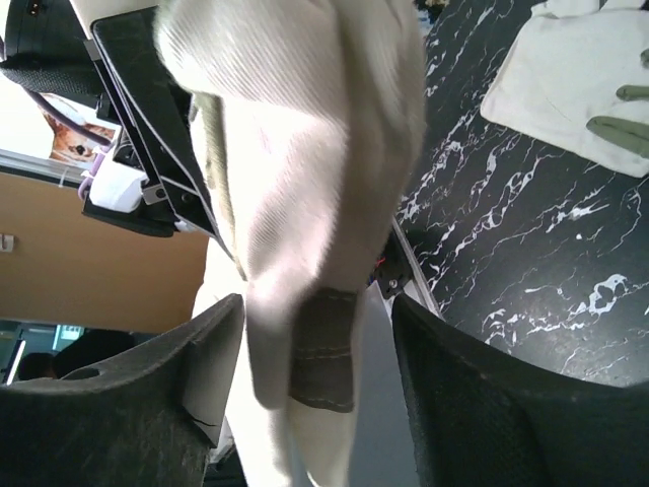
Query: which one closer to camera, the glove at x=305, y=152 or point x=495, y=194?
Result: the glove at x=305, y=152
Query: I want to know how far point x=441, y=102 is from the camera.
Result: 62.6 cm
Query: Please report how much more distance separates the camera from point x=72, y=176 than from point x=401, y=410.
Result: 21.8 cm
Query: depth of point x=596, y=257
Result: 37.8 cm
